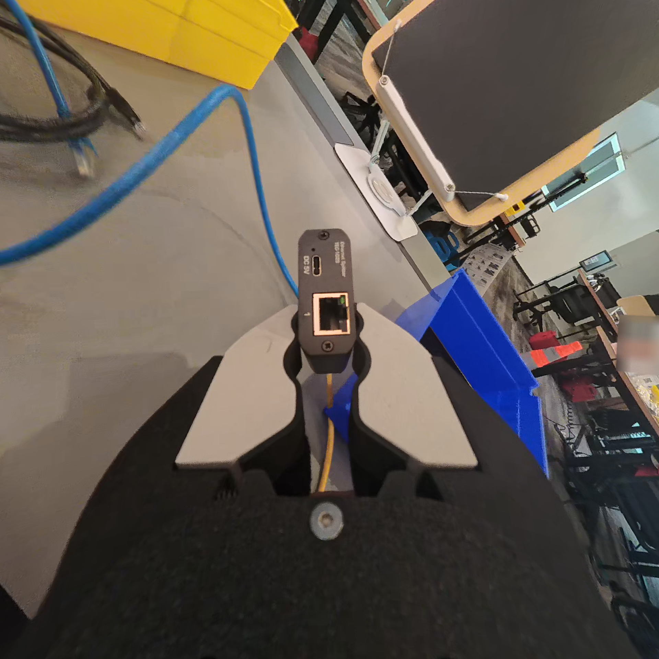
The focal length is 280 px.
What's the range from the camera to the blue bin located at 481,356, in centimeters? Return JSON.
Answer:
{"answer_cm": 42.9}
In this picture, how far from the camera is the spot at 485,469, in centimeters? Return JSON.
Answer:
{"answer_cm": 6.2}
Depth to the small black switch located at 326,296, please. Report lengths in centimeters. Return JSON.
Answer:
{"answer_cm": 10.6}
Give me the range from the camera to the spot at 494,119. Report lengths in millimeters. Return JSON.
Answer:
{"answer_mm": 419}
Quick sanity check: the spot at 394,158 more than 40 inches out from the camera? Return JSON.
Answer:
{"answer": true}
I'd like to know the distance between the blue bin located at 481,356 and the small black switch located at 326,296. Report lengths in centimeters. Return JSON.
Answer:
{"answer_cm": 40.5}
